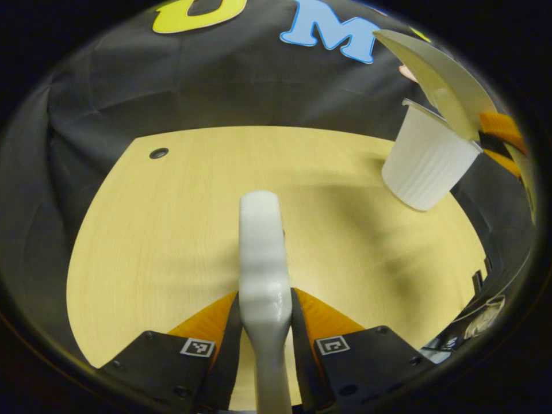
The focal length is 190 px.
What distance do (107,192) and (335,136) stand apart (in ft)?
2.184

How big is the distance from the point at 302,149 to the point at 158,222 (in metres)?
0.379

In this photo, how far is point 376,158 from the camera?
1.582ft

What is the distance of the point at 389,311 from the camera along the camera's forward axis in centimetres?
19.6

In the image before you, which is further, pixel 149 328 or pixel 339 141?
pixel 339 141

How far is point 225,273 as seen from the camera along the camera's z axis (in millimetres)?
218

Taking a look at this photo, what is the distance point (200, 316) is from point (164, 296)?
0.470 feet

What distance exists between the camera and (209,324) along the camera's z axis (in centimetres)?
8.1

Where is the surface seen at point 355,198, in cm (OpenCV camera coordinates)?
(16.0, -1.9, 34.7)

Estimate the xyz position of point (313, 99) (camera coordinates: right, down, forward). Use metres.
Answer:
(0.124, -0.379, 0.476)

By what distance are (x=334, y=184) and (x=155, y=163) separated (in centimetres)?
40.9

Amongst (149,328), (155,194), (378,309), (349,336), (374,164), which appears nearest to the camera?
(349,336)

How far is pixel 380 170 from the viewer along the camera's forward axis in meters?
0.441

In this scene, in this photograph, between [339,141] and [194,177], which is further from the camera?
[339,141]

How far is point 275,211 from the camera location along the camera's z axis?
15.0cm

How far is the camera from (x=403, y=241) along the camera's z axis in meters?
0.287

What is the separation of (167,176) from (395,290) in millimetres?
486

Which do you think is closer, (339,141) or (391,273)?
(391,273)

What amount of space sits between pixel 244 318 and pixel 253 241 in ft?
0.211

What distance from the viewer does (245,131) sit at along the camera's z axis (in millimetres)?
485

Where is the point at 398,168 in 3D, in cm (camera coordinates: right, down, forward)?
(28.3, -10.0, 34.6)

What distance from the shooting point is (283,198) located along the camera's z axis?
0.321 meters

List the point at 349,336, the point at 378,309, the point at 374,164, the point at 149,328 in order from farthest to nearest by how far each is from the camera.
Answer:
the point at 374,164, the point at 378,309, the point at 149,328, the point at 349,336
